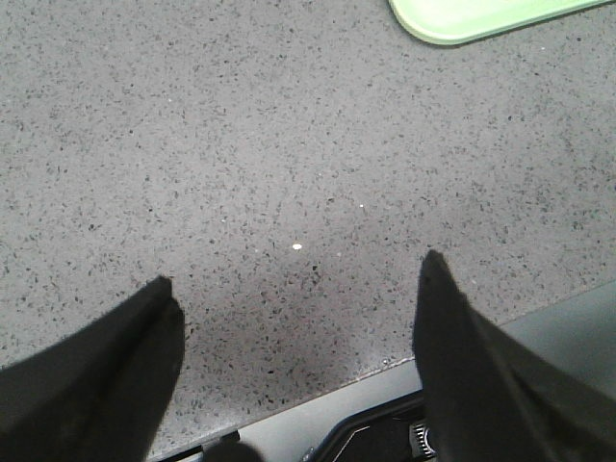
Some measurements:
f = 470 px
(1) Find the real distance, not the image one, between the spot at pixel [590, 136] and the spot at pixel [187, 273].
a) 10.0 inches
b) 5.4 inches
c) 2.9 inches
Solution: a
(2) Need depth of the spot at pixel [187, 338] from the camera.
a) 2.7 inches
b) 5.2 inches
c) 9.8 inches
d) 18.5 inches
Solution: c
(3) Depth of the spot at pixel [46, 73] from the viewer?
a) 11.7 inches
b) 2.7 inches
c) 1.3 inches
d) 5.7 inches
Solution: a
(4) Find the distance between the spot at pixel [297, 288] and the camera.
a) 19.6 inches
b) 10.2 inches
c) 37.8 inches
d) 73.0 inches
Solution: b
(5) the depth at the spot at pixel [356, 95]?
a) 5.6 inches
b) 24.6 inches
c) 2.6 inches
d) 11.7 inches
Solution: d
